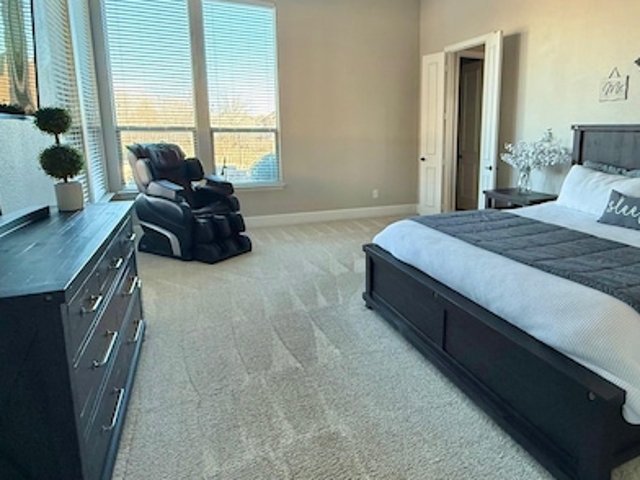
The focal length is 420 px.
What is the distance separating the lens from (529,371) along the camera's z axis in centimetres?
164

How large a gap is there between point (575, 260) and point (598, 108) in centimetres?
218

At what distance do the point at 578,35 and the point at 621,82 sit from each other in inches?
25.5

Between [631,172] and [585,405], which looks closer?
[585,405]

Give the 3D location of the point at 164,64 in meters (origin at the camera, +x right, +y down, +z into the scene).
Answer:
(-1.67, -1.98, 4.97)

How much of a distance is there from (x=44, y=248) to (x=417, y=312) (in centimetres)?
175

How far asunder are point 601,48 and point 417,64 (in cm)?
294

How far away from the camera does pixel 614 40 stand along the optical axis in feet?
9.80

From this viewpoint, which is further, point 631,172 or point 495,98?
point 495,98

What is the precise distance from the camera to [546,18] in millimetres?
3627

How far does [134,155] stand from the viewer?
4.49m

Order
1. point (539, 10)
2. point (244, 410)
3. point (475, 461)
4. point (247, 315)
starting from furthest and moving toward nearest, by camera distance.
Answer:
point (539, 10)
point (247, 315)
point (244, 410)
point (475, 461)

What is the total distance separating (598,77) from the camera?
3191mm

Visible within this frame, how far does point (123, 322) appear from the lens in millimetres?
2257

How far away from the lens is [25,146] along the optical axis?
2.62 metres

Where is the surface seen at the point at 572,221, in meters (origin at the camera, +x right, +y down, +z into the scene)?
(1.76, -0.13, 2.69)

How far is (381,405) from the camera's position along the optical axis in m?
2.07

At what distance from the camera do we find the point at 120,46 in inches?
190

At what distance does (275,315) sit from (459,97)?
4.19 metres

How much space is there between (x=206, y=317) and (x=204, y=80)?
313 cm

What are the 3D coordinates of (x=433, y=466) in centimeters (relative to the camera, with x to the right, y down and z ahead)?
(46, 87, 169)

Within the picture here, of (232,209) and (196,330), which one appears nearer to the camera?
(196,330)

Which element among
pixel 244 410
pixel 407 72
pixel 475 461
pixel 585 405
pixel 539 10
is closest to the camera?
pixel 585 405
